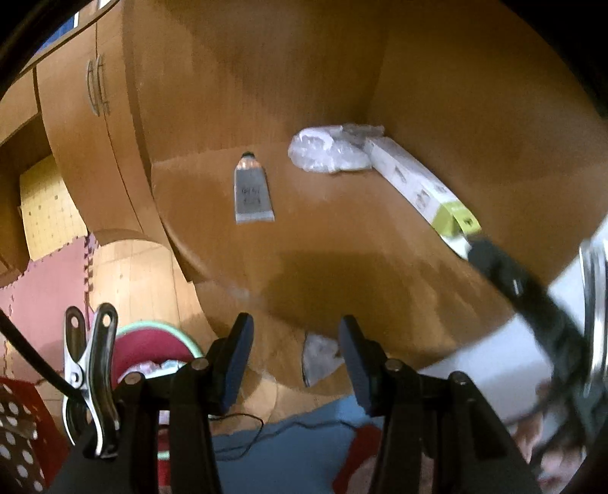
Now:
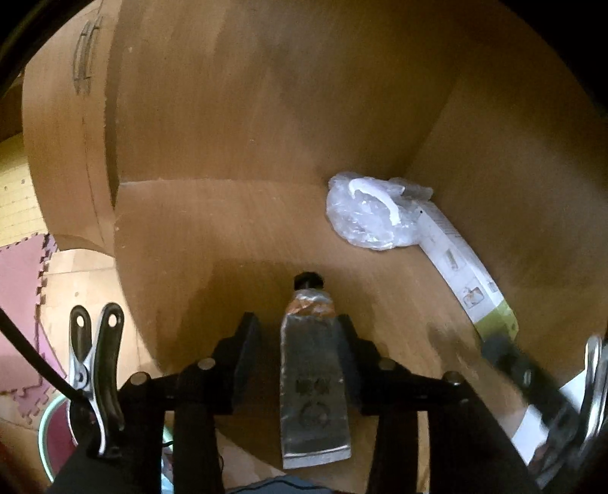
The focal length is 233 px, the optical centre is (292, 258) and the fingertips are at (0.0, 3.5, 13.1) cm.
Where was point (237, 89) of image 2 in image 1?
[213, 90]
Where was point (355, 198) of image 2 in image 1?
[303, 140]
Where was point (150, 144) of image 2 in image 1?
[167, 136]
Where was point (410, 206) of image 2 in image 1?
[364, 142]
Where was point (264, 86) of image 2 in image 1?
[230, 83]
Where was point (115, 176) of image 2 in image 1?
[148, 162]
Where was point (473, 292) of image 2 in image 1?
[421, 195]
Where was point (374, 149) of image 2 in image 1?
[328, 106]
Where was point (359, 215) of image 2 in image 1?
[308, 151]
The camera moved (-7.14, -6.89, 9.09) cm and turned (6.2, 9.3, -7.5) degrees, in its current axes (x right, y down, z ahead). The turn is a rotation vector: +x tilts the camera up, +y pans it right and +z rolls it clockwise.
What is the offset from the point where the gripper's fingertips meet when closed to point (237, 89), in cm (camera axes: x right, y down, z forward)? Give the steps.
Match in image 1: (213, 90)
Lens distortion: too large to triangulate
Depth ≈ 15.7 cm
Right of the camera ≈ -4.7 cm
Down from the camera ≈ -14.5 cm
Offset = (right, down, depth) - fingertips = (-4.7, -14.5, 15.7) - (0.0, 3.5, 13.1) = (-4.7, -18.0, 2.6) cm
Would closing now pinch that exact spot? no
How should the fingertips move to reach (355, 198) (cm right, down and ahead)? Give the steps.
Match in image 1: (303, 140)
Lens distortion: small
With the camera's turn undone = (303, 140) rotated by (-6.2, -9.3, 7.5) degrees = (279, 170)
Disparity in x = 279 - 355 = -76 px
Pixels from centre = 279 - 292 = -13 px
Depth = (focal length * move right - pixels from centre * move ahead) / disparity = (233 * (-7.14) - (-13) * 9.09) / (-76) = (-1663.62 - (-118.17)) / (-76) = -1545.45 / (-76) = 20.3 cm
Right of the camera ≈ 5.7 cm
Down from the camera ≈ -5.6 cm
Offset = (right, down, depth) - fingertips = (5.7, -5.6, 20.3) - (0.0, 3.5, 13.1) = (5.7, -9.1, 7.2) cm
Would closing now pinch that exact spot? no
